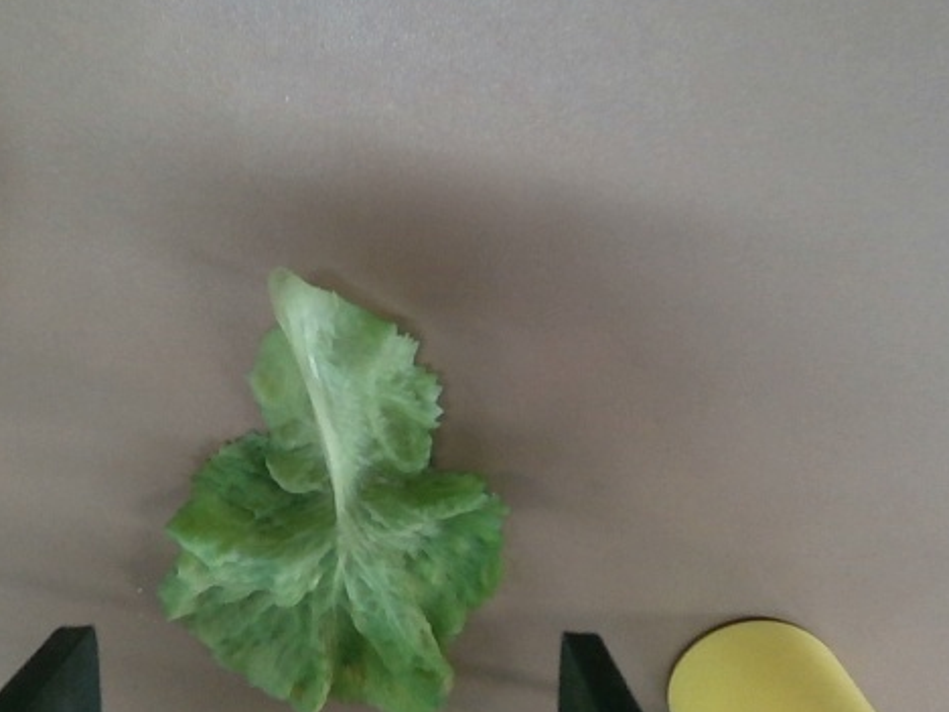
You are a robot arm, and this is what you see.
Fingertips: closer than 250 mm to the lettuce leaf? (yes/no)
yes
